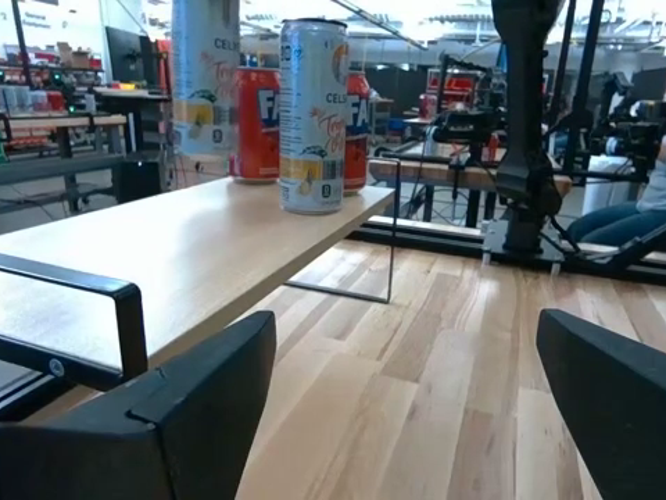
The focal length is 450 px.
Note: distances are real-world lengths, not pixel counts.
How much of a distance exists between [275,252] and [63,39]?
492.1cm

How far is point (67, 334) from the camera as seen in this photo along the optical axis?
20.0 centimetres

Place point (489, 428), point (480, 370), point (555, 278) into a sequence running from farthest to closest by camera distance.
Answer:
point (555, 278) → point (480, 370) → point (489, 428)

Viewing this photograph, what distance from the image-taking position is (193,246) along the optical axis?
0.31 metres

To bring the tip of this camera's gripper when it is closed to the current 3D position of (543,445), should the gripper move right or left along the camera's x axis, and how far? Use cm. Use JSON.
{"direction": "right", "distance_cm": 14.5}

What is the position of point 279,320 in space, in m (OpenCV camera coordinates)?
(-0.060, 0.081, 0.526)

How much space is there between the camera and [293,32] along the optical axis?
1.154 ft

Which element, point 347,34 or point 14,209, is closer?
point 347,34

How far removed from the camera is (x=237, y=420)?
85 mm

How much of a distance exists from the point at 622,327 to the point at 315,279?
39.9cm

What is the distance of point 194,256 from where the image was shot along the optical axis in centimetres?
29.6

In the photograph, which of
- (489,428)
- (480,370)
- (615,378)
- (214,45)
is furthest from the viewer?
(480,370)

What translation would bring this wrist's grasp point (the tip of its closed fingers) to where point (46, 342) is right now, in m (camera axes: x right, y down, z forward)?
(-0.137, 0.018, 0.085)

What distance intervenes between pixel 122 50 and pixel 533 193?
458.3 cm

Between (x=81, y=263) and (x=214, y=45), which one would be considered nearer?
(x=81, y=263)

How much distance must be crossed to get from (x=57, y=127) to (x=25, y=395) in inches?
132.64

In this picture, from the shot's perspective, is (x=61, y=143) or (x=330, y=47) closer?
(x=330, y=47)

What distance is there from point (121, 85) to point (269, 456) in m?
4.44

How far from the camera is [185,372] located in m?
0.07

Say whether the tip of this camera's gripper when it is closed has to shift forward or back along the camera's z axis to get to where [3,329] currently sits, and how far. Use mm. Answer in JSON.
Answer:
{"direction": "forward", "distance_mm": 94}

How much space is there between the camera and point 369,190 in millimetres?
502

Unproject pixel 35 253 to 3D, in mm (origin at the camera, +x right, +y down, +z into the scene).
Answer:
(-184, 2, 293)

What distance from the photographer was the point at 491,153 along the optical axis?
77.84 inches

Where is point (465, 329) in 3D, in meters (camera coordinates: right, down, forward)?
(0.154, 0.092, 0.507)

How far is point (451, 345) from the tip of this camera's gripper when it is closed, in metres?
0.39

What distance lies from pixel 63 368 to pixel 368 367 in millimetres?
298

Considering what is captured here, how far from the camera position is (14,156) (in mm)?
3383
